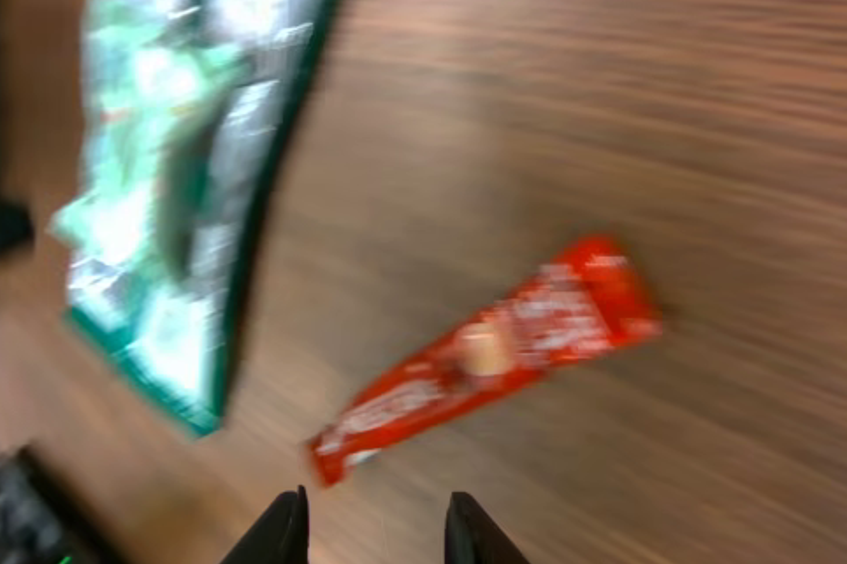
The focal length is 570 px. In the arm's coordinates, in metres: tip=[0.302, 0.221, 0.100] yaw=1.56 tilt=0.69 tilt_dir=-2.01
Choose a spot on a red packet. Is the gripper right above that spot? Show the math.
Red packet: at (496, 355)
Where the gripper would land: (583, 375)
Gap right in the picture ≈ -0.026 m
Gap up in the picture ≈ 0.005 m
Picture right, in the arm's axes = (cos(yaw), sin(yaw)) = (cos(1.56), sin(1.56)) = (0.011, 1.000)
Picture up, in the arm's axes = (-sin(yaw), cos(yaw)) = (-1.000, 0.011)
Move = gap right × picture right + gap up × picture up = -0.026 × (0.011, 1.000) + 0.005 × (-1.000, 0.011) = (-0.005, -0.026) m
Goal = tip + move = (0.302, 0.221) + (-0.005, -0.026) = (0.297, 0.195) m
Length of the move = √((-0.005)² + (-0.026)²) = 0.026 m
Lined up (within 0.02 m)? 0.026 ≥ 0.02, so no
